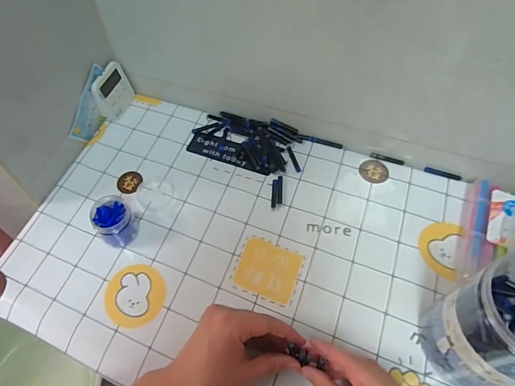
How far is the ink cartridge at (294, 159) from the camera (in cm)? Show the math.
Edge pixels: (287, 146), (299, 173)
Actual span ≈ 4.4 cm
Apparent span = sqrt((299 - 287)^2 + (173 - 146)^2) = 30 px
Focal length ≈ 380 px
Distance from the camera = focal length * actual span / apparent span = 380 * 4.4 / 30 = 55.7 cm
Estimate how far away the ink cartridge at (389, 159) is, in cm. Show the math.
Edge pixels: (370, 154), (404, 163)
Actual span ≈ 5.3 cm
Apparent span = sqrt((404 - 370)^2 + (163 - 154)^2) = 35 px
Distance from the camera = focal length * actual span / apparent span = 380 * 5.3 / 35 = 57.5 cm
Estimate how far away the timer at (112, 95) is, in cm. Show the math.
Edge pixels: (103, 70), (125, 111)
Actual span ≈ 8.0 cm
Apparent span = sqrt((125 - 103)^2 + (111 - 70)^2) = 47 px
Distance from the camera = focal length * actual span / apparent span = 380 * 8.0 / 47 = 64.7 cm
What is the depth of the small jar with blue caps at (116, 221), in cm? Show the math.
Edge pixels: (113, 195), (113, 246)
Actual span ≈ 6.8 cm
Apparent span = 246 - 195 = 51 px
Distance from the camera = focal length * actual span / apparent span = 380 * 6.8 / 51 = 50.7 cm
